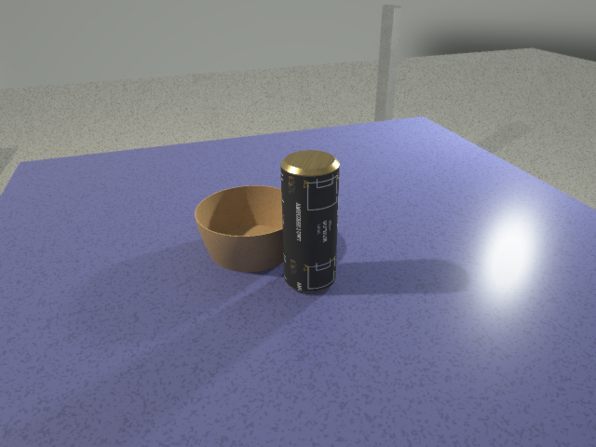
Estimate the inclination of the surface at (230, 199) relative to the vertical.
9 deg
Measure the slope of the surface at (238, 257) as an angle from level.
76 deg
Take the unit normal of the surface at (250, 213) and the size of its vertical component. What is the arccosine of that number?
75 deg
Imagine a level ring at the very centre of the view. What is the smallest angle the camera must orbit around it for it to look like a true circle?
60 deg
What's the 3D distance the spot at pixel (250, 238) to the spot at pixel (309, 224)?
7 centimetres
